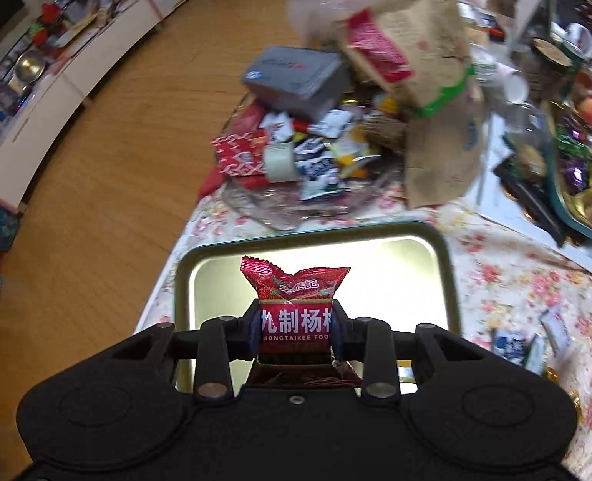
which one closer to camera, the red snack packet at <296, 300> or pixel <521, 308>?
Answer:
The red snack packet at <296, 300>.
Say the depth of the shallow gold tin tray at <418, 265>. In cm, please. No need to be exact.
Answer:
Approx. 29 cm.
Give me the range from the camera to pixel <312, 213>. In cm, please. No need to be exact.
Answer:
Approx. 31 cm.
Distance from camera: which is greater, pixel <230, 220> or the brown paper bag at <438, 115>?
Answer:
Pixel <230, 220>.
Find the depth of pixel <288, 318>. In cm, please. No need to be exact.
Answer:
Approx. 12 cm.
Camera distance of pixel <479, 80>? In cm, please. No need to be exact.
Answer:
Approx. 25 cm.
